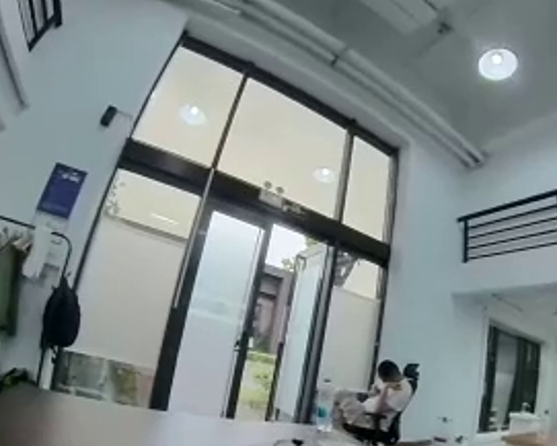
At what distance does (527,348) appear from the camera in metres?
5.267

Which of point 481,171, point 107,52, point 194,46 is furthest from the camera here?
point 481,171

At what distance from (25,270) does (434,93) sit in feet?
18.784

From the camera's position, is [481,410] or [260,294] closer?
[260,294]

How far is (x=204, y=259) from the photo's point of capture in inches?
120.04

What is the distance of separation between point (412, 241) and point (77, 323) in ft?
12.661

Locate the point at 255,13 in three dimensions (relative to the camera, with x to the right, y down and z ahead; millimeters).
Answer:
(-284, -2500, 3498)

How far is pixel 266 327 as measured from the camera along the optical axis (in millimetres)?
3476

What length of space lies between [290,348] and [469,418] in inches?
124.91

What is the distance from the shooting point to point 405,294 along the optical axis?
12.124 ft

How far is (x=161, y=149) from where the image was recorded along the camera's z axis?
10.139 feet

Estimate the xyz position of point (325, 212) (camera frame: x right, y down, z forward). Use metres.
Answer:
(0.583, -0.137, 3.868)

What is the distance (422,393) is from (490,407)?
2463 mm

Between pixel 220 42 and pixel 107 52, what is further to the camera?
pixel 220 42

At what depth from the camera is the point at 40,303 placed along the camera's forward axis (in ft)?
6.704

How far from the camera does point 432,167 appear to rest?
4623 mm

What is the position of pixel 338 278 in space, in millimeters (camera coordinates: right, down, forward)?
(729, 666, 3704)

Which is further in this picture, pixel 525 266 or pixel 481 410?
pixel 481 410

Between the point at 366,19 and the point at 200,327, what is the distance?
14.842 ft

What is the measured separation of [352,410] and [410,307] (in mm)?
1616

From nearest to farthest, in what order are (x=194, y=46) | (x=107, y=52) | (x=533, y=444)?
(x=533, y=444) < (x=107, y=52) < (x=194, y=46)

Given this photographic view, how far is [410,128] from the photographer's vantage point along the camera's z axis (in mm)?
4546

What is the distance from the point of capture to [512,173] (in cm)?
405.5
